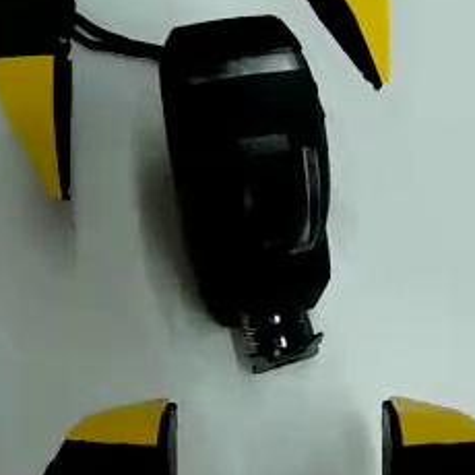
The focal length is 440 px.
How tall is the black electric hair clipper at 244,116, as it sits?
8.4 centimeters.

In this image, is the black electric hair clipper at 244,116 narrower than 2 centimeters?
No.

